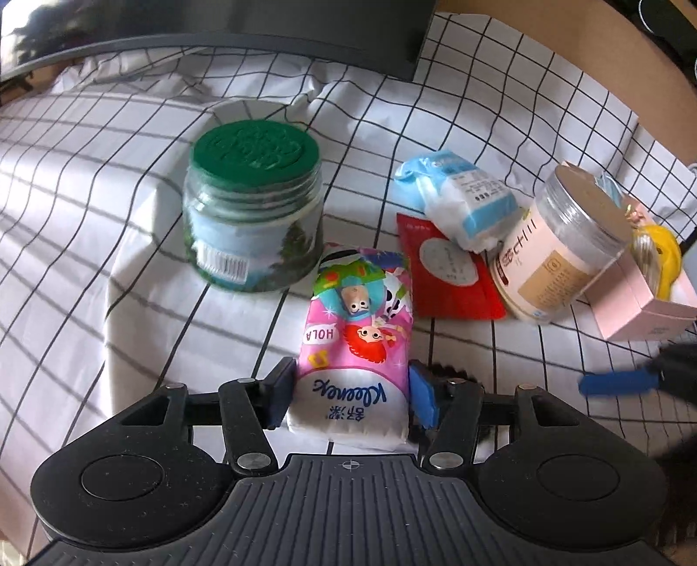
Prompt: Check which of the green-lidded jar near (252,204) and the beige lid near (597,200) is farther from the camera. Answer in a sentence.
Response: Of the green-lidded jar near (252,204) and the beige lid near (597,200), the more remote from the camera is the beige lid.

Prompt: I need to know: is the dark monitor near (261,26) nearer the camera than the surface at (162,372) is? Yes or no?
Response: no

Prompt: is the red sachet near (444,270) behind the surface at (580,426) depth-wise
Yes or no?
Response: yes

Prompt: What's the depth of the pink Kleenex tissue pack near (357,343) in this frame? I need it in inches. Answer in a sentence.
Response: The distance from the camera to the pink Kleenex tissue pack near (357,343) is 5.5 in.

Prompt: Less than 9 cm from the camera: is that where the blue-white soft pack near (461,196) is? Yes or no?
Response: no

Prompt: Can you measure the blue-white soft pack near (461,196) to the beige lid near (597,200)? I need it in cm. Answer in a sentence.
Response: Measured in 3D, the distance from the blue-white soft pack near (461,196) to the beige lid near (597,200) is 10.5 cm.

